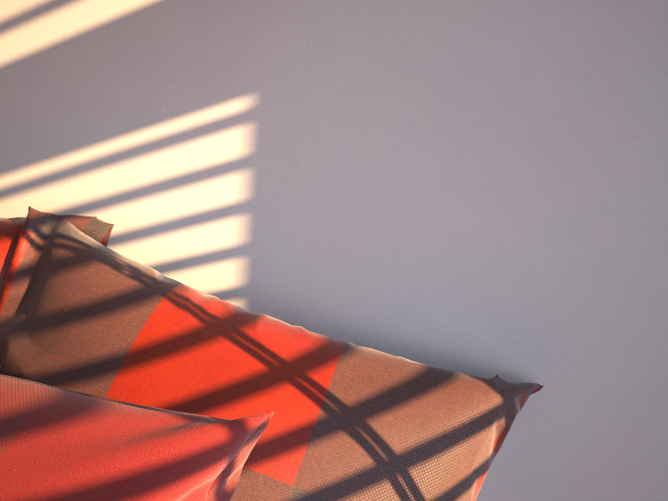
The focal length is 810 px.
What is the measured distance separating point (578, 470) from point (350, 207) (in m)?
0.50

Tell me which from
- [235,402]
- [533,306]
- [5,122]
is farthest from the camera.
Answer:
[5,122]

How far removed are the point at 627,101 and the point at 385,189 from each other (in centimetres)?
34

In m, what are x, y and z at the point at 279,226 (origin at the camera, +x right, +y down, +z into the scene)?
(-0.09, -0.04, 1.27)

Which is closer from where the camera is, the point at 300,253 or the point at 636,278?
the point at 636,278

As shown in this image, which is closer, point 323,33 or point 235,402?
point 235,402

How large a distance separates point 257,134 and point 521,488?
663 mm

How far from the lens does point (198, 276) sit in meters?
1.34

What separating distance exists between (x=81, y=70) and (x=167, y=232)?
0.30m

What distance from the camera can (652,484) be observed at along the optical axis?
3.77 ft

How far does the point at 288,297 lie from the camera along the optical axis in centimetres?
129

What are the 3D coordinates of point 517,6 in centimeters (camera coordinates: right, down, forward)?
(23, -31, 108)

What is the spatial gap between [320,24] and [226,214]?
33 centimetres

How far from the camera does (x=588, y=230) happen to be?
111cm

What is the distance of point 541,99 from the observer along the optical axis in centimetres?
109

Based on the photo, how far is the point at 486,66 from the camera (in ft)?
3.64

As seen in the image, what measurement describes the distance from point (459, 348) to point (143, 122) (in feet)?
2.02

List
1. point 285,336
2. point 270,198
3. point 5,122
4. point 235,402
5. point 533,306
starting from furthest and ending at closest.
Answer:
point 5,122
point 270,198
point 533,306
point 285,336
point 235,402

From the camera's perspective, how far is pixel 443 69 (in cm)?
113

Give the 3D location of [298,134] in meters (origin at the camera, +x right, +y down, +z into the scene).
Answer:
(-0.05, -0.17, 1.22)

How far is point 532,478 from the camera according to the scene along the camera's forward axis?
47.7 inches

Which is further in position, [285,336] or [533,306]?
[533,306]

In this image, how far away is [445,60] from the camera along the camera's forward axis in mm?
1126
